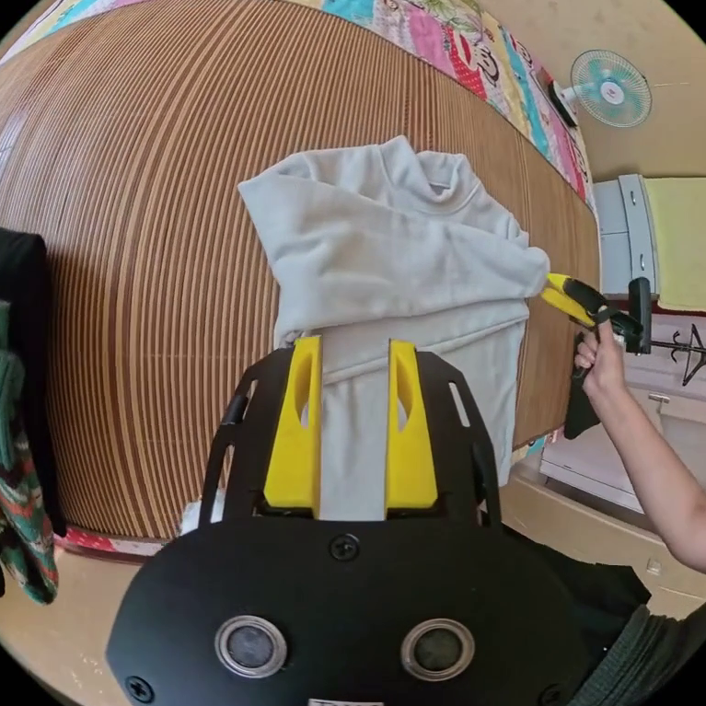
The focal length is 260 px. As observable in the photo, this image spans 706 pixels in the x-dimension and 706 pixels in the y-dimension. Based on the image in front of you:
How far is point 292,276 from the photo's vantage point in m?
0.262

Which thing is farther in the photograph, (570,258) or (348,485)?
(570,258)

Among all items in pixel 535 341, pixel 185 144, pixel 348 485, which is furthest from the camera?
pixel 535 341

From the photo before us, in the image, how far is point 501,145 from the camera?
16.67 inches

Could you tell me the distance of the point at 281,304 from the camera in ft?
0.885

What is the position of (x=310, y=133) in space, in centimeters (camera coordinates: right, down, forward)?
(-5.5, -28.0, 26.0)

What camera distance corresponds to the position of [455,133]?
36.1 centimetres

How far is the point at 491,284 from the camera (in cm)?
40.3

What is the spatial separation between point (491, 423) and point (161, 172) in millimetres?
672

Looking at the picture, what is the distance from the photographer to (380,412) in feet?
1.170

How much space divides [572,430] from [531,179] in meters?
0.837

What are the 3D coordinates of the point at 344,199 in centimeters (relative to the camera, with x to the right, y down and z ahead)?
(-1.0, -18.3, 27.9)

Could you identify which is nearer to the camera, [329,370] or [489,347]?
[329,370]

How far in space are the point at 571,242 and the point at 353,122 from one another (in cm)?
77.1

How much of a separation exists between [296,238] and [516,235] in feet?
1.442

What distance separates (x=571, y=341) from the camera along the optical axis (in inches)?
25.85

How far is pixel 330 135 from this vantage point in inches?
10.65

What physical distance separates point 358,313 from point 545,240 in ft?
1.938

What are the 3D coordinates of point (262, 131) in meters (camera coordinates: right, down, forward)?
(-0.110, -0.266, 0.233)

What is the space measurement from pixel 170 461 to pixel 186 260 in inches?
9.08

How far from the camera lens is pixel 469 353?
0.425m

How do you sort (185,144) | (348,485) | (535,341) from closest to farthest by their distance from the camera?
(185,144) < (348,485) < (535,341)

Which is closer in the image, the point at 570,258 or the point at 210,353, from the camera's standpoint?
the point at 210,353
